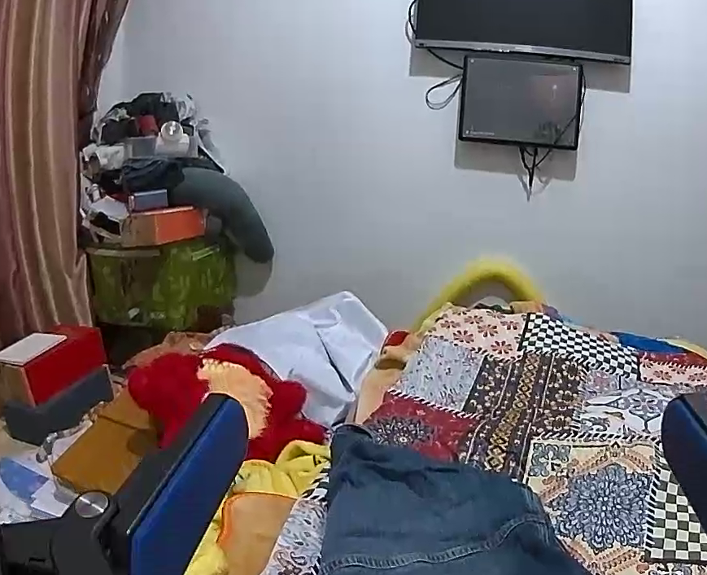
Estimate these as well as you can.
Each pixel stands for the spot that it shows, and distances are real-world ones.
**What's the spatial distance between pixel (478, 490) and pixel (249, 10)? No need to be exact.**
1.9 meters

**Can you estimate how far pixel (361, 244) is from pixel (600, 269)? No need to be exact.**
0.9 meters

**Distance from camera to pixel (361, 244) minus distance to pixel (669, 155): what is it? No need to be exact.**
0.4 meters

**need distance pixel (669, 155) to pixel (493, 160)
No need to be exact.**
0.6 meters

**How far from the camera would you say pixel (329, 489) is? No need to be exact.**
0.5 meters

